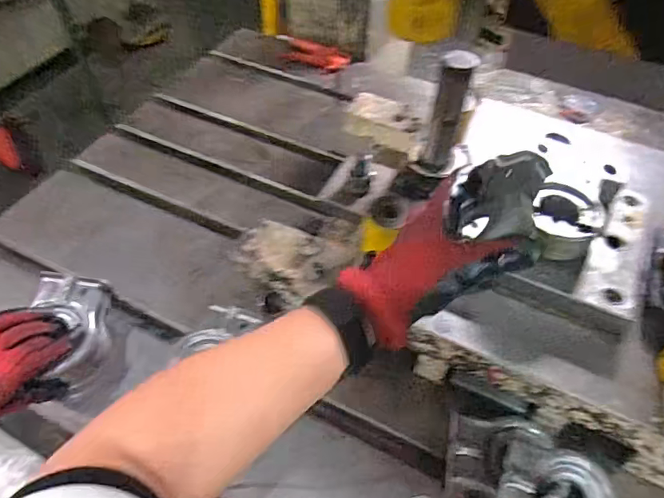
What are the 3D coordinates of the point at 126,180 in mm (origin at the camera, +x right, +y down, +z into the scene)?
(-315, -105, 779)

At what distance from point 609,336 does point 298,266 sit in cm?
34.2

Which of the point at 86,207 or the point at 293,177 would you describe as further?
the point at 293,177

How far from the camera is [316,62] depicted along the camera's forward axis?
103.9 cm

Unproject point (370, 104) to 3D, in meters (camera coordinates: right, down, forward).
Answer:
(0.060, -0.225, 0.789)

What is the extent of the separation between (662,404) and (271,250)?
43.4cm

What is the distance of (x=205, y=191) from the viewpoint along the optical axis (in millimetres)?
798

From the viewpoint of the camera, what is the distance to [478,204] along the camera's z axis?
16.84 inches

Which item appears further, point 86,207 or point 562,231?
point 86,207

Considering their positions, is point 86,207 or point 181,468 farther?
point 86,207

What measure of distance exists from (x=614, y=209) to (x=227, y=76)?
0.745 meters

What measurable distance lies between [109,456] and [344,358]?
5.96 inches

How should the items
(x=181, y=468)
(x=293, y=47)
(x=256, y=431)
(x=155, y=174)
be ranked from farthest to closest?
(x=293, y=47) > (x=155, y=174) > (x=256, y=431) > (x=181, y=468)

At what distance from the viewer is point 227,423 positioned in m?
0.289

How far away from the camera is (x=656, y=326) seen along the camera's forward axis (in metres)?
0.571

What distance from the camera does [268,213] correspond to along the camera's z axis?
758 mm

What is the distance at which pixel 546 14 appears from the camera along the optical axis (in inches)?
13.42

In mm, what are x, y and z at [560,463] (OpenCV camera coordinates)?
(226, 212, 496)

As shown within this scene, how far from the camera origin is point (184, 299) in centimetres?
64.4

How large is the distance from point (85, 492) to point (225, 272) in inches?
17.50

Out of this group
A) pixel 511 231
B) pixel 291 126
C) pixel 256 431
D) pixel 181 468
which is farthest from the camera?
pixel 291 126

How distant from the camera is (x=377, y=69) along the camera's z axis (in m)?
1.015

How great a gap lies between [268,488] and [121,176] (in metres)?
0.514
